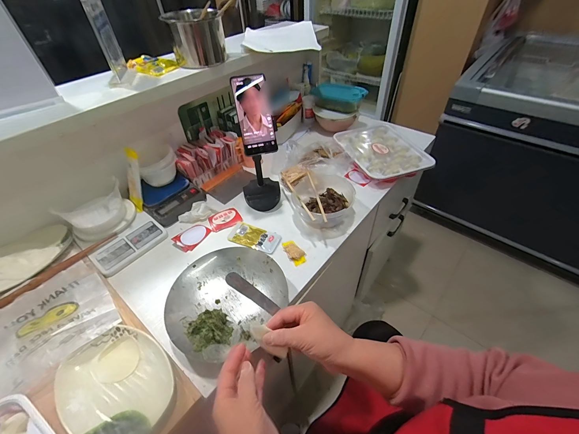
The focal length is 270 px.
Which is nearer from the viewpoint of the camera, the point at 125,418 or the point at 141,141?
the point at 125,418

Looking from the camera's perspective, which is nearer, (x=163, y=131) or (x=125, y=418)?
(x=125, y=418)

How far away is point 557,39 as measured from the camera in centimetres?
157.5

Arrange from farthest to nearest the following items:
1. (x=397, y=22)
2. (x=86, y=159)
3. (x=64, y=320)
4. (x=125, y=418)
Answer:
(x=397, y=22)
(x=86, y=159)
(x=64, y=320)
(x=125, y=418)

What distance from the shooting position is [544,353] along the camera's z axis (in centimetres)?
155.3

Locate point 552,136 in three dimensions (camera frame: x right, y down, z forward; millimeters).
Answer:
(1134, -346, 1153)

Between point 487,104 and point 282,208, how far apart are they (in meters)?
1.150

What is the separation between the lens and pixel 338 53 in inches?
72.54

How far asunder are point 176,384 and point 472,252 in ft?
5.985

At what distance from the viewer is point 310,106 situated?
1006 millimetres

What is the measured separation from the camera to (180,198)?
2.391ft

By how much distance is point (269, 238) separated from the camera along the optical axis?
641mm

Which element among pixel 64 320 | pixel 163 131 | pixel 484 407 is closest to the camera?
pixel 484 407

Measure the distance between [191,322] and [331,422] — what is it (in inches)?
15.64

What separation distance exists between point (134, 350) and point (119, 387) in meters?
0.053

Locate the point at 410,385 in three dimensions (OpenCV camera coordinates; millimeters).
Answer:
(150, 209, 331)

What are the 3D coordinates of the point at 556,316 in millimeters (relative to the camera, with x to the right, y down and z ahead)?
(1445, 539, 1449)

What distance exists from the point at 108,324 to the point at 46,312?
157 millimetres

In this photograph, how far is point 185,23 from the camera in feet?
2.101

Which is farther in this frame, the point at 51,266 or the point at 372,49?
the point at 372,49

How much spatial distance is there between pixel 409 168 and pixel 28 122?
2.992 feet

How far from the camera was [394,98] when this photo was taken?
1.728 m

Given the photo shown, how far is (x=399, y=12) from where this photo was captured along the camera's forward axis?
132.0 cm
